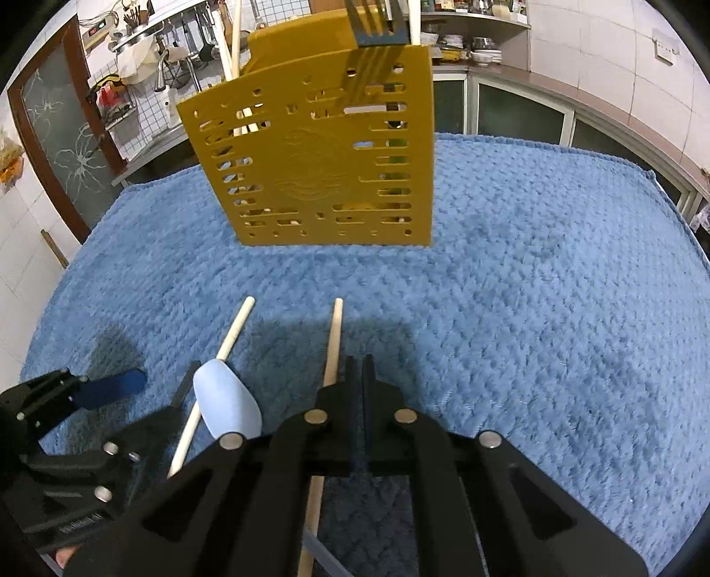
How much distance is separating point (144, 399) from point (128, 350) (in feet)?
0.183

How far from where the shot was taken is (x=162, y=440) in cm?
11.7

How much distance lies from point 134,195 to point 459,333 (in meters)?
0.581

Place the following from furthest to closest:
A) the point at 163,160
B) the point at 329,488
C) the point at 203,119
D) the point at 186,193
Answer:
the point at 163,160, the point at 186,193, the point at 203,119, the point at 329,488

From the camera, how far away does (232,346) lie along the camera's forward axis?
15.3cm

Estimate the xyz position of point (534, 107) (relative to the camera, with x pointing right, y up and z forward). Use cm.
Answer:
(66.8, 68.7, 67.8)

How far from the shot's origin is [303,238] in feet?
0.632

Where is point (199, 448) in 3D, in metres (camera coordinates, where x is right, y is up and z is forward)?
(-0.086, -0.087, 0.114)

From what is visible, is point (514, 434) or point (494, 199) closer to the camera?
point (514, 434)

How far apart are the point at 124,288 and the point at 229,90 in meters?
0.229

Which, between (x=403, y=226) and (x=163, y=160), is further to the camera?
(x=163, y=160)

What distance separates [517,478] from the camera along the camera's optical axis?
0.051 meters

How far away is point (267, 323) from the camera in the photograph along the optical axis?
0.160m

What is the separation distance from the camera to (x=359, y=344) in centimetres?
14.4

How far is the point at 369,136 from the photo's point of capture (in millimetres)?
127

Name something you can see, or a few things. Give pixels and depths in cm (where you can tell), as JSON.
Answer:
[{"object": "spoon", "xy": [226, 404], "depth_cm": 12.4}, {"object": "fork", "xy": [377, 21]}]

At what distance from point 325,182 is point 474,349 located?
12.7 centimetres

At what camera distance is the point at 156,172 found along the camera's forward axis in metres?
0.764
